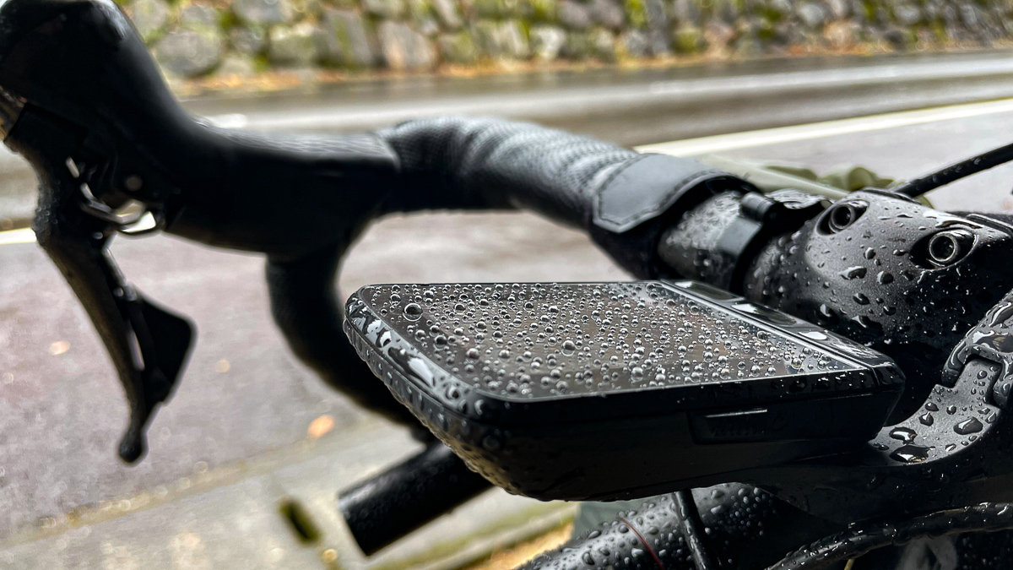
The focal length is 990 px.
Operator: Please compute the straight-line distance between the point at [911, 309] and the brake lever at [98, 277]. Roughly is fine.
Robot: 9 in
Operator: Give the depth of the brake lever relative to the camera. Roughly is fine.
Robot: 12 in
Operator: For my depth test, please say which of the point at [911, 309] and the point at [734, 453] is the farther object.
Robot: The point at [911, 309]
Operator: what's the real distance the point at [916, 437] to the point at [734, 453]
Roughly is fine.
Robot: 2 in
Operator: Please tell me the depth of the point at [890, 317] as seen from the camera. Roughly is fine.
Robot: 9 in
